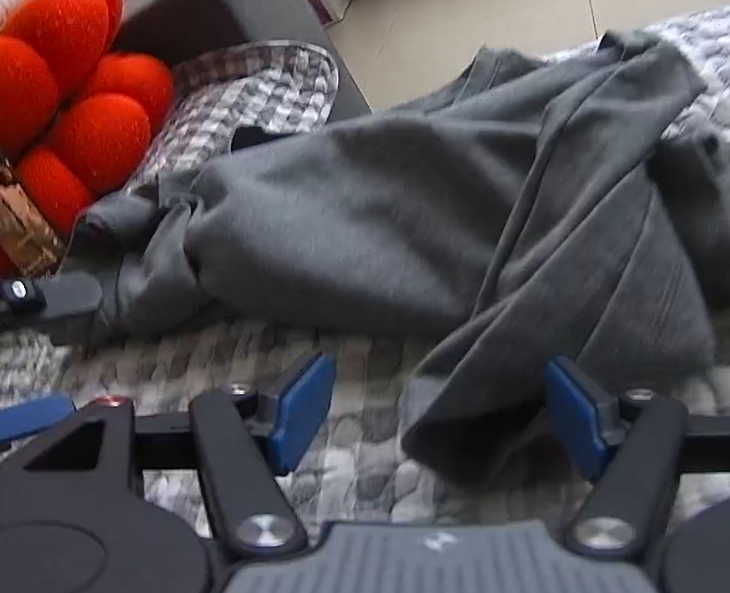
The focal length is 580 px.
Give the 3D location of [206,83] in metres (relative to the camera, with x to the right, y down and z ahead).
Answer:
(-0.215, -0.273, 0.707)

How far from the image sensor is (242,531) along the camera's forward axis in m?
0.062

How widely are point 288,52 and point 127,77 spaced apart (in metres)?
0.204

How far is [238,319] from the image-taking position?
1.054ft

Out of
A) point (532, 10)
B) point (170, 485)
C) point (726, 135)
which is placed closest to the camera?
point (726, 135)

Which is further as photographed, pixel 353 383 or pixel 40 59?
pixel 40 59

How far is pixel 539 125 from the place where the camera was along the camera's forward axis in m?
0.222

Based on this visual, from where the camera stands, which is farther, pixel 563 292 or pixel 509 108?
pixel 509 108

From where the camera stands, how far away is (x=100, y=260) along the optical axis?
37.0 cm

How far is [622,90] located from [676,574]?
197mm

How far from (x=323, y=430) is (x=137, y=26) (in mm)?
672

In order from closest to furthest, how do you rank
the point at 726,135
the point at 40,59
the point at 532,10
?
the point at 726,135 < the point at 40,59 < the point at 532,10

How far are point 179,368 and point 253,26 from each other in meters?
0.511

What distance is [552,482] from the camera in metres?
0.175

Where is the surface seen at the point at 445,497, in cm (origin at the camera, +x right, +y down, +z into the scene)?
(2.7, 7.2, 19.5)

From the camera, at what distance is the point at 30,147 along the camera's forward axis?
1.895 feet

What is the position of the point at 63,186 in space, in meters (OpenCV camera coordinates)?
(-0.323, -0.105, 0.546)

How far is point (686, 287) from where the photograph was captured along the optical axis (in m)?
0.164

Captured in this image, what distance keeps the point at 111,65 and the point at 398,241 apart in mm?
570

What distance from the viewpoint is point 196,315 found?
34.2 centimetres

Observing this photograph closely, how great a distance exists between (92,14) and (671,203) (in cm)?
62.1

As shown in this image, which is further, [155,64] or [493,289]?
[155,64]

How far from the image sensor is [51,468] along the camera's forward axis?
76mm
